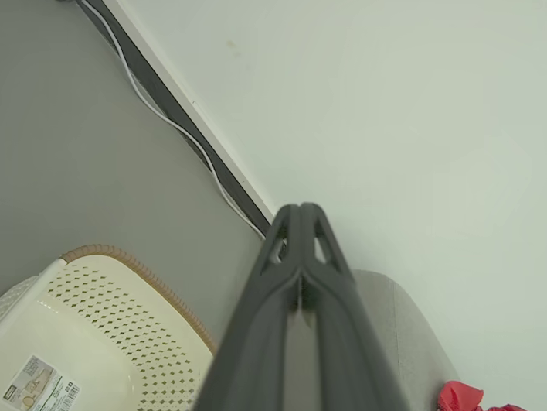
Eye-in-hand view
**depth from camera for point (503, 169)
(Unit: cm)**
63.9 cm.

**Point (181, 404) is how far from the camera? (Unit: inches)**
18.7 in.

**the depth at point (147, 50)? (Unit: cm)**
62.4 cm.

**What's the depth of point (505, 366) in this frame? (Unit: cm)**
104.4 cm.

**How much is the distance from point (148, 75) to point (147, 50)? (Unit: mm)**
43 mm.

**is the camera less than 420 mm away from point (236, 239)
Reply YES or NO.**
NO.

